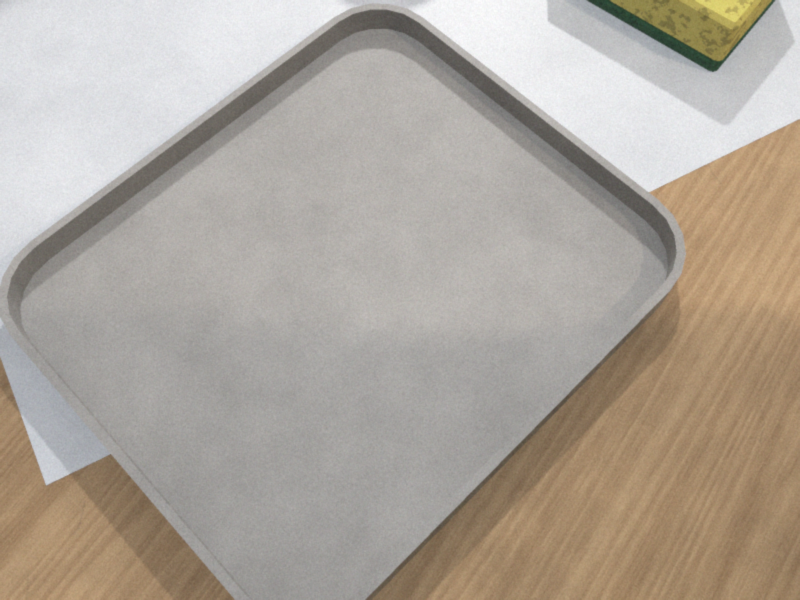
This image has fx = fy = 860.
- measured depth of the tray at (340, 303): 32.5cm
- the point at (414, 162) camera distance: 35.1cm
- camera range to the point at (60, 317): 32.4cm
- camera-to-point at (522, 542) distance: 29.1cm
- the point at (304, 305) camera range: 32.5cm
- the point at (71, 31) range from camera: 38.5cm
